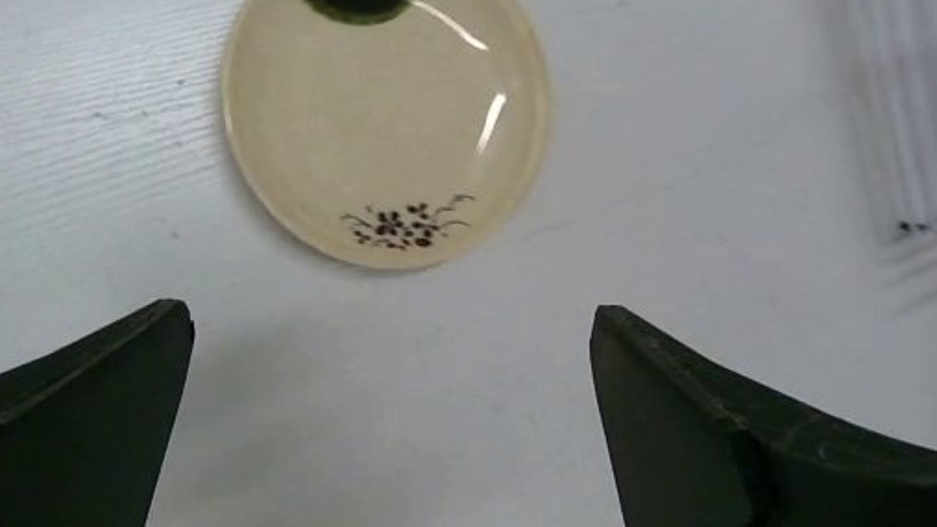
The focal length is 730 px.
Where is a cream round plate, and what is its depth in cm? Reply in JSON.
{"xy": [387, 98], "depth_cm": 34.5}
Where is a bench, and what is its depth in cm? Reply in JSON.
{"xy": [58, 10], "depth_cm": 30.2}
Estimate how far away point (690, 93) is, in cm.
40.0
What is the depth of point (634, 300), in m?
0.391
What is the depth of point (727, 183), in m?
0.409
